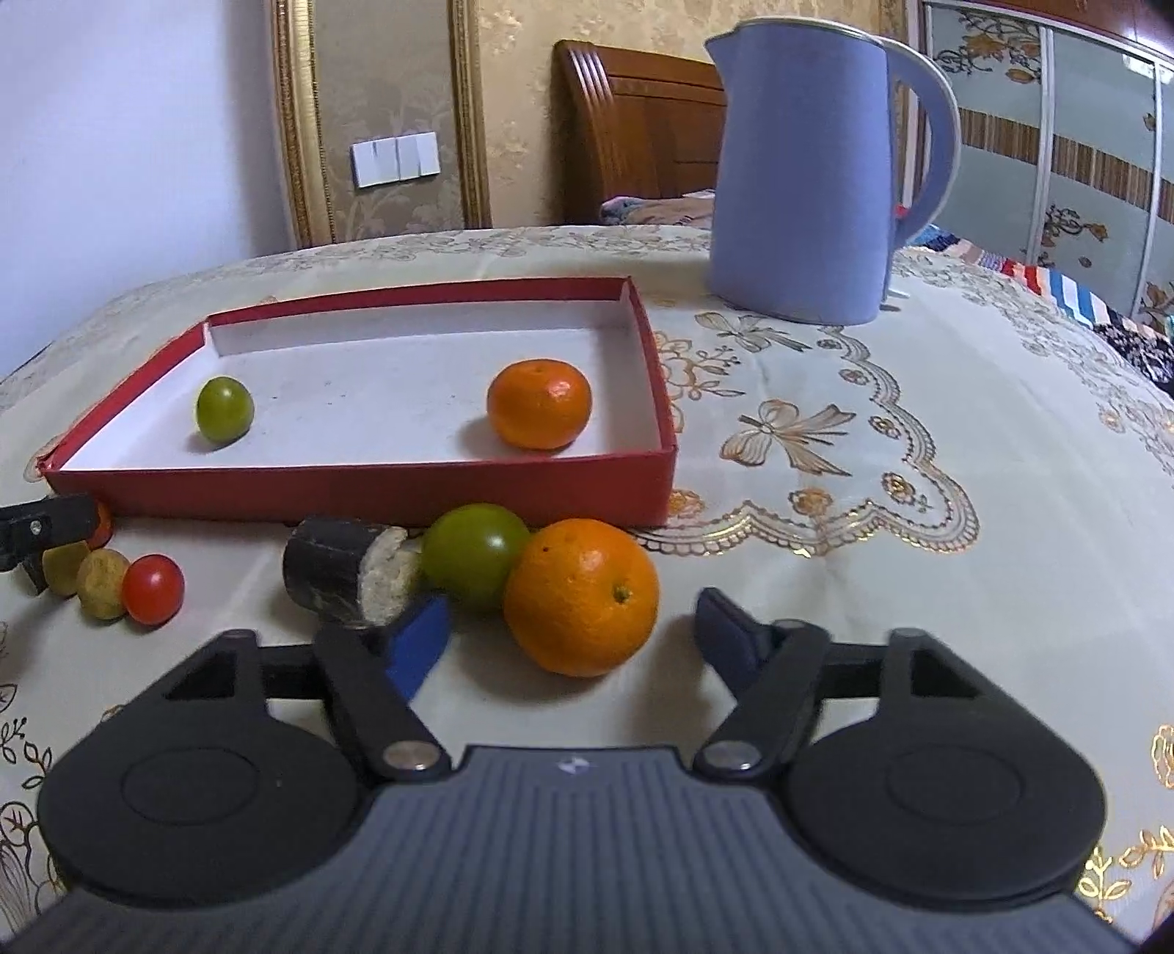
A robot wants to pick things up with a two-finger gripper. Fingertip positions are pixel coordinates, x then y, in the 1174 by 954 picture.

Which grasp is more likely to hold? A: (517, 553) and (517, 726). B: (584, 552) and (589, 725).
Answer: B

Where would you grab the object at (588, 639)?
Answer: [[507, 732], [652, 547]]

